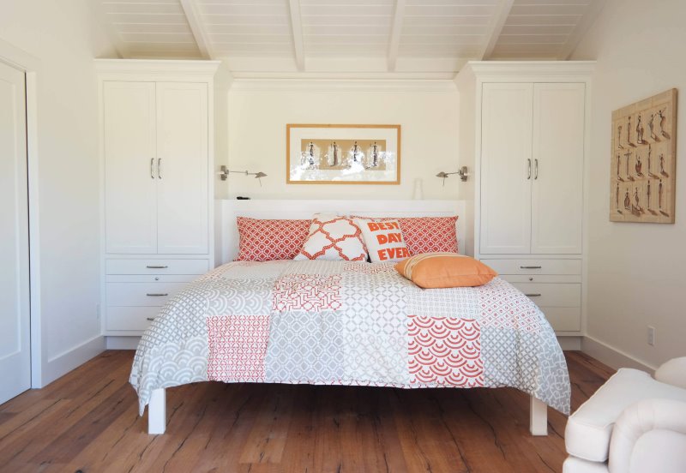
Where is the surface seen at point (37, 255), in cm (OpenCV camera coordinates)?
(-177, 11, 277)

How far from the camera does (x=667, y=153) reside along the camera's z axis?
2.64 m

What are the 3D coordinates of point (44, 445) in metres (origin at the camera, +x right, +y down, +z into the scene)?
(-1.27, 0.89, 2.03)

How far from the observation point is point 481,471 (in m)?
1.82

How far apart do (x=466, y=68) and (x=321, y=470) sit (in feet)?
9.86

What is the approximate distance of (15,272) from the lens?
8.67ft

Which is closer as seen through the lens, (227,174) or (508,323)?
(508,323)

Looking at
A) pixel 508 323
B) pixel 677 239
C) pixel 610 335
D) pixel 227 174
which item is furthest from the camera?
pixel 227 174

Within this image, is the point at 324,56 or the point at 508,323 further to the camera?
the point at 324,56

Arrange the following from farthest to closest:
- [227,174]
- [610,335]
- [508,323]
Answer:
[227,174]
[610,335]
[508,323]

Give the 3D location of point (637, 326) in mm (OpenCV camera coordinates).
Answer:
(1821, 554, 2957)

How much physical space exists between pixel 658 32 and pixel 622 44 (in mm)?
396

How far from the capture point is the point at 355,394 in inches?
104

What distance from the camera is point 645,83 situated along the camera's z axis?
2869 millimetres

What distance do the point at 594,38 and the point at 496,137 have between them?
99 centimetres

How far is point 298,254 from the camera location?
3285 mm

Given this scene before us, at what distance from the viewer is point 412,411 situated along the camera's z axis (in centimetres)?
241

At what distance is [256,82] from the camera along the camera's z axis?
4012 millimetres

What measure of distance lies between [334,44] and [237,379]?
2.81m

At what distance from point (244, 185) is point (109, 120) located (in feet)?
3.70

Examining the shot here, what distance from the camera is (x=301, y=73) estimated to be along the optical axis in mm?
4012

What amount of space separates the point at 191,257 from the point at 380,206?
1500mm
